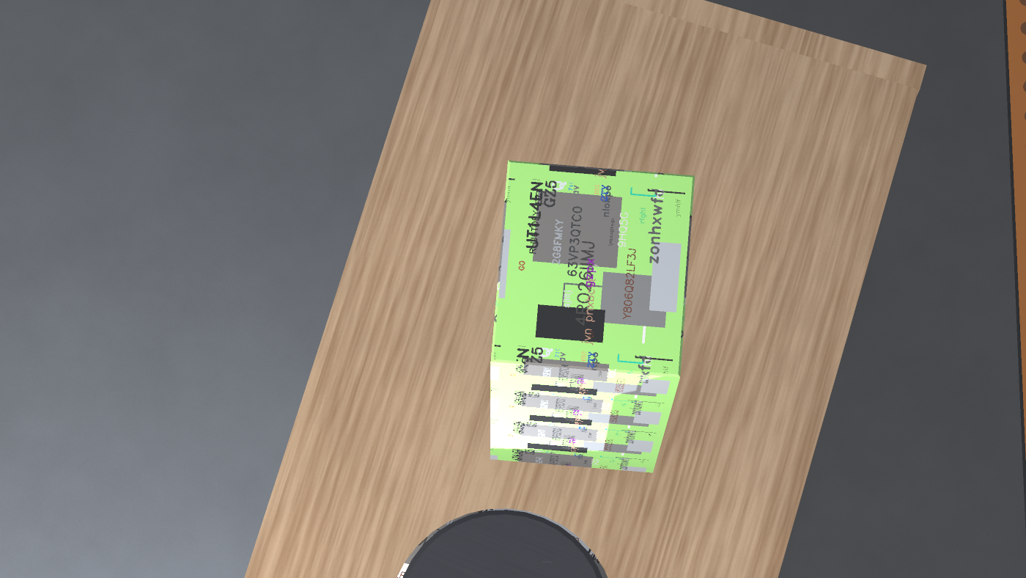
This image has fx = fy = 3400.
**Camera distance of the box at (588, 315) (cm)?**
around 118cm

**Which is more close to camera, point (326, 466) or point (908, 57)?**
point (326, 466)

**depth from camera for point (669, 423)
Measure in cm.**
around 138cm

